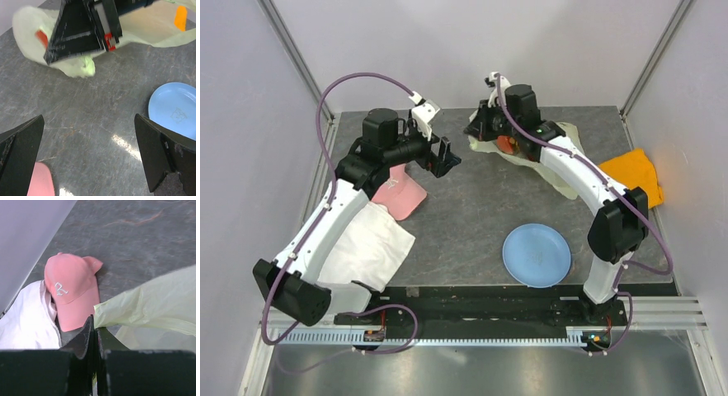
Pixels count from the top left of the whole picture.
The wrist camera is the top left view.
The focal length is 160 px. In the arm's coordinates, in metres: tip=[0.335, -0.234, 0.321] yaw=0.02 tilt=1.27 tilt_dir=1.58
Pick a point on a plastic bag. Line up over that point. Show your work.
Plastic bag: pixel (80, 67)
Where the gripper would land: (87, 149)
Error right in the picture ~ -0.011 m
Error up in the picture ~ 0.081 m
Picture right, in the arm's axes = (cos(yaw), sin(yaw)) = (cos(0.02), sin(0.02)) = (1.000, 0.020)
Picture up, in the arm's axes = (-sin(yaw), cos(yaw)) = (-0.020, 1.000)
Move = error right * picture right + error up * picture up = -0.011 * (1.000, 0.020) + 0.081 * (-0.020, 1.000) = (-0.013, 0.081) m
New position = tip + move = (0.335, -0.234) + (-0.013, 0.081) = (0.322, -0.153) m
Length of the move = sqrt((-0.013)**2 + 0.081**2) = 0.082 m
Lined up before the move (within 0.02 m)? 0.082 >= 0.02, so no
